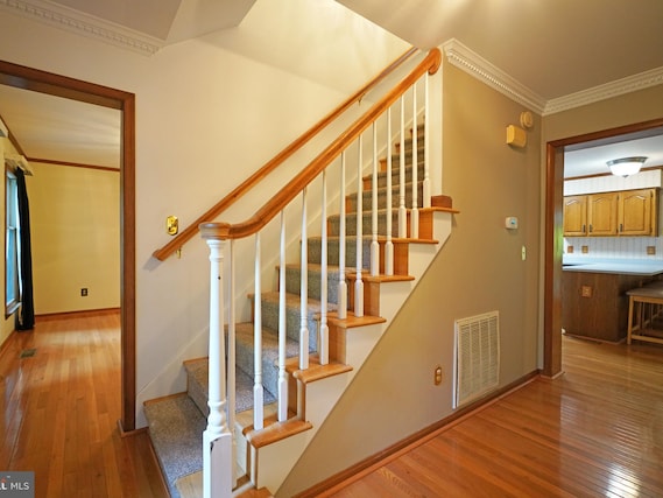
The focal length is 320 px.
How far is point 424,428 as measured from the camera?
1.99 meters

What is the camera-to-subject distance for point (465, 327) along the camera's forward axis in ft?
7.27

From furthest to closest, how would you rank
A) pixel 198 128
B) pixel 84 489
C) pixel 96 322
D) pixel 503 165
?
pixel 96 322, pixel 503 165, pixel 198 128, pixel 84 489

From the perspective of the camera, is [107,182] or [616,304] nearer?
[616,304]

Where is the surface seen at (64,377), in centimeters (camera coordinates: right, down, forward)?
(-233, 112, 273)

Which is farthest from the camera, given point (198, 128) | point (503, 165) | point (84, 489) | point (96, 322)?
point (96, 322)

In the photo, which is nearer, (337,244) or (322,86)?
(337,244)

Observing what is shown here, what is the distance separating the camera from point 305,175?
139 centimetres

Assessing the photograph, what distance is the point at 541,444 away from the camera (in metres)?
1.94

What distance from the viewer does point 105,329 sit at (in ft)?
14.1

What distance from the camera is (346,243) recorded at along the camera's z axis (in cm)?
216

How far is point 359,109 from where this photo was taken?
9.77ft

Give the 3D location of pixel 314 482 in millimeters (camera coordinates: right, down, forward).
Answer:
(-83, 1089, 1479)

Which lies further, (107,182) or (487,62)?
(107,182)

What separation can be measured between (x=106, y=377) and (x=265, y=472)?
2226mm

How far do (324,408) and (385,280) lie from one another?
0.69 meters

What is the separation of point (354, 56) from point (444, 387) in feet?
9.45

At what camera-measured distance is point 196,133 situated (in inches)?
82.4

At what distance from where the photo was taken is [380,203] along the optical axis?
8.19 ft

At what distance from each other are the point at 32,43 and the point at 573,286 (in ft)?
18.8

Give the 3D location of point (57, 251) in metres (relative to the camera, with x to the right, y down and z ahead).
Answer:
(-4.32, 0.04, 4.91)

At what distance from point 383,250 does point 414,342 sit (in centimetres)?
57

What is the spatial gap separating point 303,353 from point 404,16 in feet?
6.11
